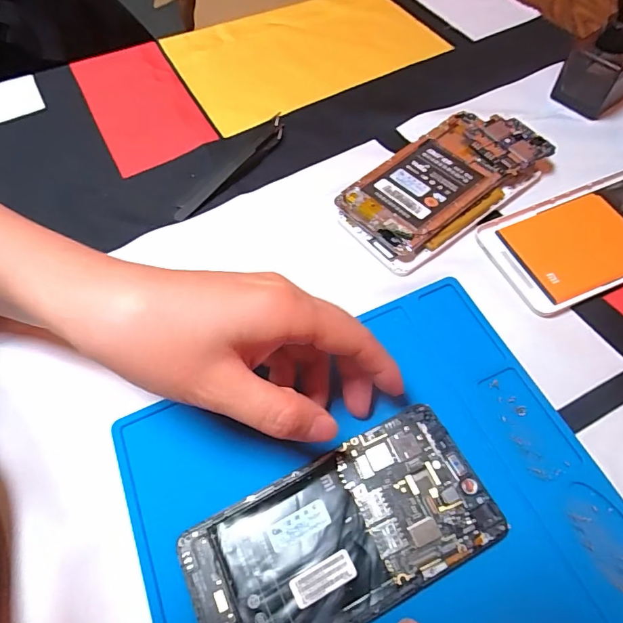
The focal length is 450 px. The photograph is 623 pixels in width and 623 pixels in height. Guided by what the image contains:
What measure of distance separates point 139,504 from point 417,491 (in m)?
0.144

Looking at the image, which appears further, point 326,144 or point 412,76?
point 412,76

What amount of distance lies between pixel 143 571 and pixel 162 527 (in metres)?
0.021

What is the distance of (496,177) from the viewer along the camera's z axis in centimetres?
31.8

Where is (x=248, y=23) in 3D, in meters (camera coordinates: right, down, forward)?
(-0.066, -0.301, 0.468)

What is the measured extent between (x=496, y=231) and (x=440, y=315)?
8.0cm

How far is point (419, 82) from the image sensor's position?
393 millimetres

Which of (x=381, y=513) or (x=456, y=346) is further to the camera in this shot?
(x=456, y=346)

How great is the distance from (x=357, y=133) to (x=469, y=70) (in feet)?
0.424

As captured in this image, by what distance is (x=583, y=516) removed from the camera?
0.718ft

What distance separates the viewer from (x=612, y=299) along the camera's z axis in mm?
277

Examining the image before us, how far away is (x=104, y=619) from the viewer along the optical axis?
20.5 cm

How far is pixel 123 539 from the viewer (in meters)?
0.224

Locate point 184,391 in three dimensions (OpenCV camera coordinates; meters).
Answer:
(-0.051, 0.032, 0.180)

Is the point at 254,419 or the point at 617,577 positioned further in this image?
the point at 617,577

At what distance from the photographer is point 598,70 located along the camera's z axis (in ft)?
1.145

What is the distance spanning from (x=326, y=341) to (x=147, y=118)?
310 millimetres

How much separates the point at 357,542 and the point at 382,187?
0.229 meters

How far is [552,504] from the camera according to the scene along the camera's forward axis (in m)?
0.223

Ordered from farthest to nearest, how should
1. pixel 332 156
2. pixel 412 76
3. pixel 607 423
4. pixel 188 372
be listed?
pixel 412 76
pixel 332 156
pixel 607 423
pixel 188 372

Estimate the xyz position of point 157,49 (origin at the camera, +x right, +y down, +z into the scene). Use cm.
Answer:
(-15.5, -26.4, 45.1)

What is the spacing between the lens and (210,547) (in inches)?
8.64

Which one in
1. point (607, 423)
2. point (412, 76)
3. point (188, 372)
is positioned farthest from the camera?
point (412, 76)
